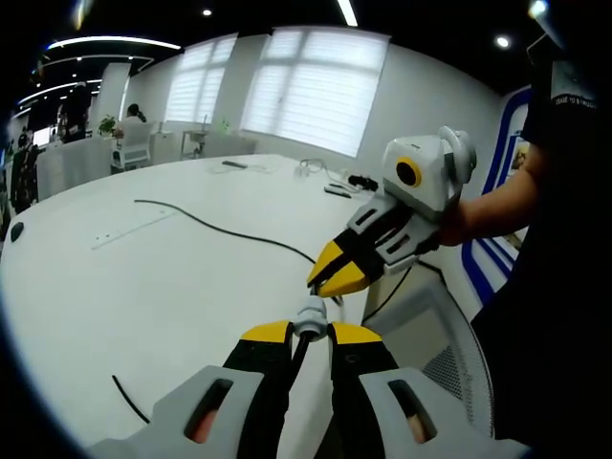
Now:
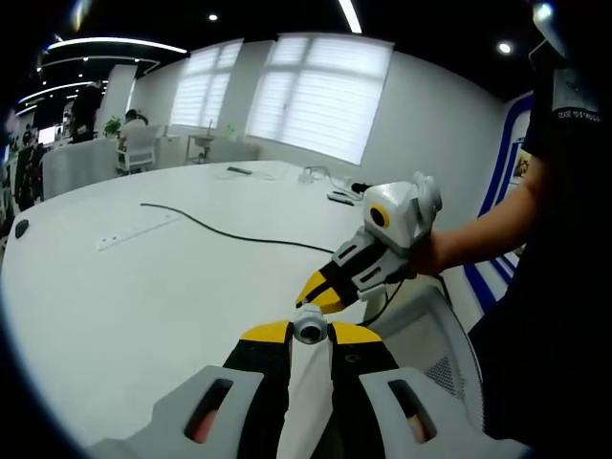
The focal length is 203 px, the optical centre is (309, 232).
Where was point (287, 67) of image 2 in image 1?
[282, 61]
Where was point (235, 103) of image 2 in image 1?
[230, 98]
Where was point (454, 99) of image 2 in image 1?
[451, 92]
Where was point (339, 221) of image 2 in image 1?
[337, 213]
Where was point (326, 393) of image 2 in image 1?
[326, 393]
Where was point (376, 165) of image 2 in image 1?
[372, 158]
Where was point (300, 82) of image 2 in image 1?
[295, 76]
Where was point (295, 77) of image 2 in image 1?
[290, 71]
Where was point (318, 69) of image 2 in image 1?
[313, 62]
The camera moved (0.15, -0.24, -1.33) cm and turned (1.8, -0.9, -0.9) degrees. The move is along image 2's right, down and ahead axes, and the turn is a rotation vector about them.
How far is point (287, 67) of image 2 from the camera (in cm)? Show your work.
In image 1: (282, 61)
Lens distortion: too large to triangulate
Depth ≈ 220.1 cm
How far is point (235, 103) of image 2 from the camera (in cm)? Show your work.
In image 1: (230, 98)
Lens distortion: too large to triangulate
Depth ≈ 266.9 cm
